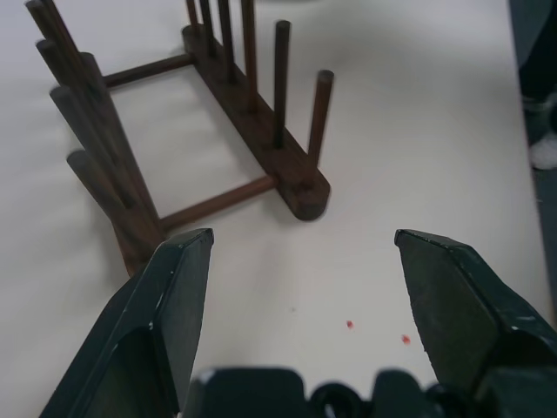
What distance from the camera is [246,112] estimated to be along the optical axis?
232 mm

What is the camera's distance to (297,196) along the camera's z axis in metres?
0.190

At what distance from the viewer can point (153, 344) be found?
6.1 cm

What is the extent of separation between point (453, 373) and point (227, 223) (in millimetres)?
144

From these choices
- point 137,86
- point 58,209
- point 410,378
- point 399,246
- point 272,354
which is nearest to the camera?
point 410,378

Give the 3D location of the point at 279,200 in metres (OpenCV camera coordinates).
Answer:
(0.001, -0.006, 0.207)

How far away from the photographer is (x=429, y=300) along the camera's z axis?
0.275 feet

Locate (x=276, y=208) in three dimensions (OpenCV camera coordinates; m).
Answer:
(-0.001, -0.001, 0.203)

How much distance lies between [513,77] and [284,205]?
231 mm

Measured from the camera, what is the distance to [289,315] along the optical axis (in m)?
0.165

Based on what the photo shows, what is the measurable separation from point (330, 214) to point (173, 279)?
138mm

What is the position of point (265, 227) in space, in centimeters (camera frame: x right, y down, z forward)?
(-0.8, 1.0, 19.5)

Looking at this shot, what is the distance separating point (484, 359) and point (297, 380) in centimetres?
3.6

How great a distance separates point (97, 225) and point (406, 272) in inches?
6.68

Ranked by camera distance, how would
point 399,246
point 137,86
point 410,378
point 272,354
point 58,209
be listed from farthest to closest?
1. point 137,86
2. point 58,209
3. point 272,354
4. point 399,246
5. point 410,378

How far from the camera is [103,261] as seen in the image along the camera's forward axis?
0.181 metres

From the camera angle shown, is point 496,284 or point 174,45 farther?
point 174,45

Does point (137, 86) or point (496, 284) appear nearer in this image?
point (496, 284)

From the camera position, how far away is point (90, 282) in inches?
6.86

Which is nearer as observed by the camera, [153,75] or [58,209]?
[58,209]

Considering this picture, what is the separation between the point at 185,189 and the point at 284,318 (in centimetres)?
10.0

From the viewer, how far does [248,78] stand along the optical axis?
229 mm

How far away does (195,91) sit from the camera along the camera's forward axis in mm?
265
